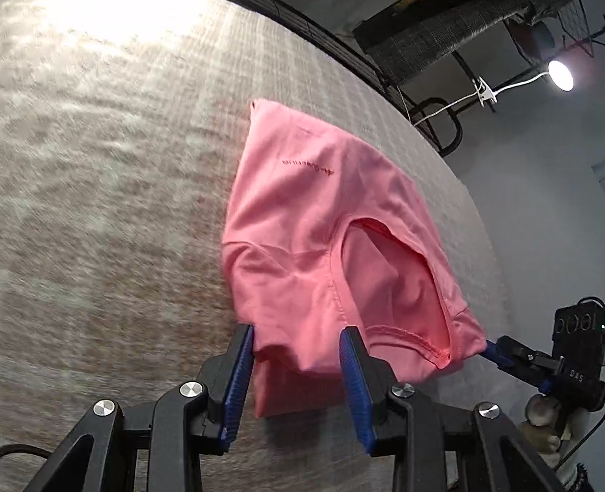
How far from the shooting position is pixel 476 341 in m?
0.265

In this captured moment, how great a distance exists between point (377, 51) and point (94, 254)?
0.836m

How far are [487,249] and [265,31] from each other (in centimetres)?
69.7

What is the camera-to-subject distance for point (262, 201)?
189 millimetres

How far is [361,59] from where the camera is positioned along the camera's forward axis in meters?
0.978

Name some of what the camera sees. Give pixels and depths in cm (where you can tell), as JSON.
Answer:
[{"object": "beige checked cloth", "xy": [54, 196], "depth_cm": 11.7}, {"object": "small pink T-shirt", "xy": [318, 225], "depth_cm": 20.1}, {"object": "clip lamp", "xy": [560, 74]}]

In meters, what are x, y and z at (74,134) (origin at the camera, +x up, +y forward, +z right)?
(0.073, 0.134, -0.141)

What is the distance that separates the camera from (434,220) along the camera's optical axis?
42.7cm

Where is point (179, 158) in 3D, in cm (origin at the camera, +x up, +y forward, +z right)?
(6.0, 18.0, -8.2)

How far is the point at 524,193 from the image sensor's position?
1102mm

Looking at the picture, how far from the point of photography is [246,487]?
0.124 metres

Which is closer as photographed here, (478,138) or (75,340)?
(75,340)

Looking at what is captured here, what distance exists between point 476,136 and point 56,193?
66.82 inches

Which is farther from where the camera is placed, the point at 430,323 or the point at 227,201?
the point at 430,323

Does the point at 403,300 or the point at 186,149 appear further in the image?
the point at 403,300

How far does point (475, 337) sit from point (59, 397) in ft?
1.145

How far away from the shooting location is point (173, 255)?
0.156 metres

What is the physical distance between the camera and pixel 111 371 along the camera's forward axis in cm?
11.0
